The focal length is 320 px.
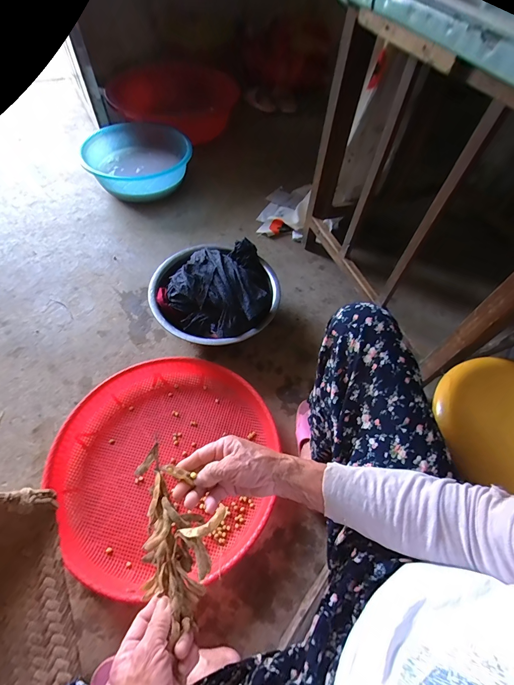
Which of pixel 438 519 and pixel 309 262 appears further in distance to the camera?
pixel 309 262

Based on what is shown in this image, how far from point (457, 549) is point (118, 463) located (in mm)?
628

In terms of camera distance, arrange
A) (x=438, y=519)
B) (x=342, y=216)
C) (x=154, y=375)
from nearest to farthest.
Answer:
(x=438, y=519) → (x=154, y=375) → (x=342, y=216)

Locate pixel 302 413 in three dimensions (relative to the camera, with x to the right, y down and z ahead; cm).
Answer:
(10.6, 16.7, 75.1)

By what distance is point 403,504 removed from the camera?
33.3 cm

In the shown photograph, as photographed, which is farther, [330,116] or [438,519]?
[330,116]

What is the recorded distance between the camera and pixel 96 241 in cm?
109.3

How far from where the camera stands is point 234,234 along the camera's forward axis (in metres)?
1.149

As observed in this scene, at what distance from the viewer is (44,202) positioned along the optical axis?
1210mm

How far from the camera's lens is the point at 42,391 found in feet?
2.529

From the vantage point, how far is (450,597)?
0.916 ft

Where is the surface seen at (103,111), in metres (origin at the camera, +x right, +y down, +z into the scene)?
(-0.639, -0.961, 1.331)

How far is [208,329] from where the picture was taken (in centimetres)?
81.9

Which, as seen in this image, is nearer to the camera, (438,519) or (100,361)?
(438,519)

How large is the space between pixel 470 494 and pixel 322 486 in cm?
14.6

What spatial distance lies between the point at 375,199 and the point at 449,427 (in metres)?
0.838

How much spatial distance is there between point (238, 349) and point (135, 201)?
784 millimetres

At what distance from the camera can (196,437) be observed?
72.8 centimetres

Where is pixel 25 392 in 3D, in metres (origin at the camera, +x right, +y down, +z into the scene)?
(-0.554, 0.120, 0.769)

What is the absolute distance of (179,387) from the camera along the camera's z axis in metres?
0.814

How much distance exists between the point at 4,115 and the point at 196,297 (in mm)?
1515

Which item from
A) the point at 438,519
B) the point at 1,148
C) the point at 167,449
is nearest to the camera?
the point at 438,519

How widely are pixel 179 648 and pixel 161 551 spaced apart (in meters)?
0.087
